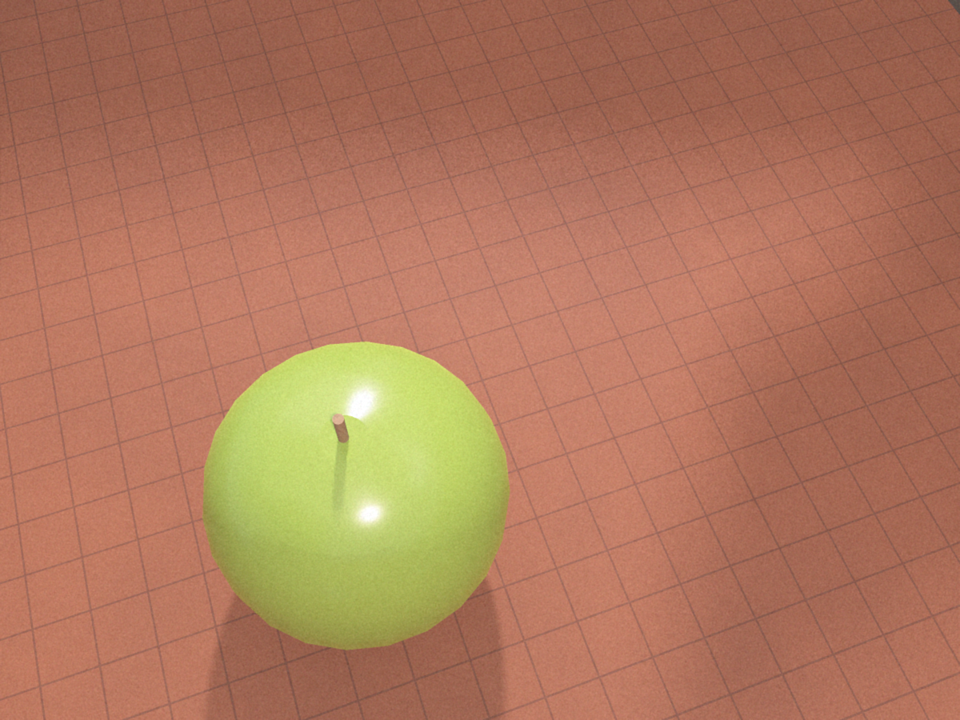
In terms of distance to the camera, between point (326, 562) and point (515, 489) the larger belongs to point (515, 489).
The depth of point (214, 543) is 218 millimeters.
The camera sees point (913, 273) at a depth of 314 millimeters.
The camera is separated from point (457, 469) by 213 millimeters.
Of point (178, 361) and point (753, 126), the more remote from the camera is point (753, 126).
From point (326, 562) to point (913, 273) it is 221 millimeters.
